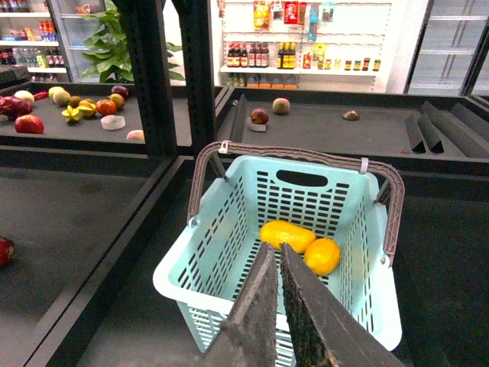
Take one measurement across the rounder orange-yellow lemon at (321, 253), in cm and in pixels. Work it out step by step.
Real size ≈ 6.5 cm
Edge pixels: (311, 243), (335, 268)
Apparent size = sqrt((335 - 311)^2 + (268 - 243)^2) = 35 px
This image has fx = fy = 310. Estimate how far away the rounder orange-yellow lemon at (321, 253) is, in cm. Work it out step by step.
Depth = focal length * real size / apparent size = 310 * 6.5 / 35 = 57.6 cm
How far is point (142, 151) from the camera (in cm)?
101.6
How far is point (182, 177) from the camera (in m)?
0.902
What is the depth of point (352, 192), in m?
0.605
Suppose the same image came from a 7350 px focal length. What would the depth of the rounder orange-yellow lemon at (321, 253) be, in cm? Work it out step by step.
Depth = focal length * real size / apparent size = 7350 * 6.5 / 35 = 1365.0 cm
